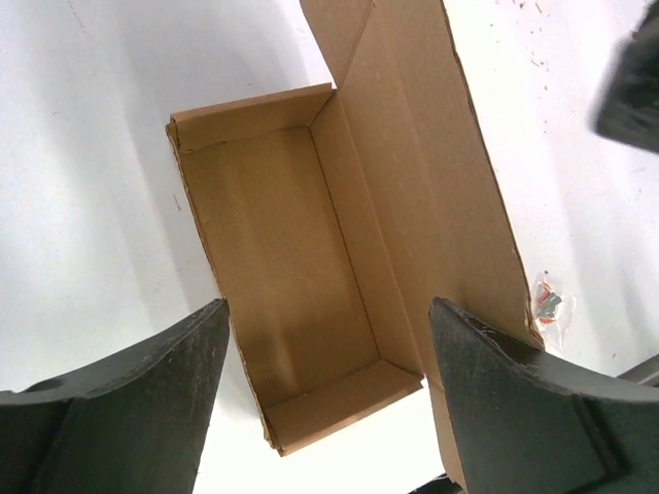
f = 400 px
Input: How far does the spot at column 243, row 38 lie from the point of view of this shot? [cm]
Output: 25.2 cm.
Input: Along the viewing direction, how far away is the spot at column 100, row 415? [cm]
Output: 6.8 cm.
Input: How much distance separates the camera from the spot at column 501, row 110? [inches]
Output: 12.6 in.
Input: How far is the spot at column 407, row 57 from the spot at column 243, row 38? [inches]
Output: 6.4 in.
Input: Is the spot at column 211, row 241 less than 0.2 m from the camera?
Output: No.
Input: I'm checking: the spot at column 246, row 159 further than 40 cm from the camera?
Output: No.
